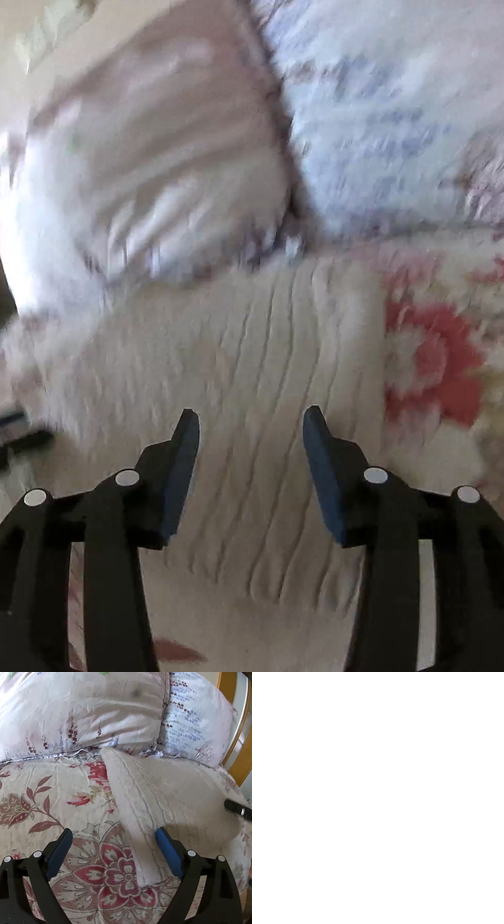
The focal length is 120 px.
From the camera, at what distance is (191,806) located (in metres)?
0.153

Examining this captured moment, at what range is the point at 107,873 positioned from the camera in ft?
0.380

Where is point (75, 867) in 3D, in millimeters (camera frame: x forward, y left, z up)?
(112, 56, -81)

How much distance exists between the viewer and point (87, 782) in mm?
207

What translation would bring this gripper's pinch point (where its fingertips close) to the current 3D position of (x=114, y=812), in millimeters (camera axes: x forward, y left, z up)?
(43, 4, 15)

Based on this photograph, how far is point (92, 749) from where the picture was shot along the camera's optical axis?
266mm

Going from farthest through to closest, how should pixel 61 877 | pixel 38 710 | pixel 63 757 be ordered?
pixel 63 757
pixel 38 710
pixel 61 877

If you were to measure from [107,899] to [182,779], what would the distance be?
21.2 centimetres

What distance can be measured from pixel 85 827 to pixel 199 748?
1.472ft

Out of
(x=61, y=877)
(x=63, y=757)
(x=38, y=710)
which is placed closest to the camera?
(x=61, y=877)

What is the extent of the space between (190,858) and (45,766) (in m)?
0.291

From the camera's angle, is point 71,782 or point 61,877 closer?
point 61,877

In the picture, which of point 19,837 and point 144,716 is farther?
point 144,716

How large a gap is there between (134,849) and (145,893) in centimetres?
6.3

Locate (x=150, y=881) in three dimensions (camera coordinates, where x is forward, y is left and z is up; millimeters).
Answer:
(95, -26, -81)

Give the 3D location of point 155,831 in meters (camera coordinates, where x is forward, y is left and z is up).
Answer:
(0.115, -0.030, -0.034)

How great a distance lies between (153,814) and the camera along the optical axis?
0.410 ft

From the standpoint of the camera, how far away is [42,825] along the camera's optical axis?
0.438ft

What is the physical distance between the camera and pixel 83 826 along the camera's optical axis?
15.0 cm

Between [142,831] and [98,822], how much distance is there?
0.226 ft

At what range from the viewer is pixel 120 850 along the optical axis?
13.9cm

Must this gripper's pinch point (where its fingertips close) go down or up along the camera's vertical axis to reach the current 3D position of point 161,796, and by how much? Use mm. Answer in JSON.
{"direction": "up", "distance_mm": 38}

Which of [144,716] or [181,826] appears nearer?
[181,826]

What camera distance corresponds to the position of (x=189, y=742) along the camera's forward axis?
33.4 cm

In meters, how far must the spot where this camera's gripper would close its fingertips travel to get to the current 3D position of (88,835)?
0.040

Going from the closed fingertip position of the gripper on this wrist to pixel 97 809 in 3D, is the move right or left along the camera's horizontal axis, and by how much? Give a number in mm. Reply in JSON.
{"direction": "left", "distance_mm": 29}

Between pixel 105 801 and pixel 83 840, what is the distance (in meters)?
0.070
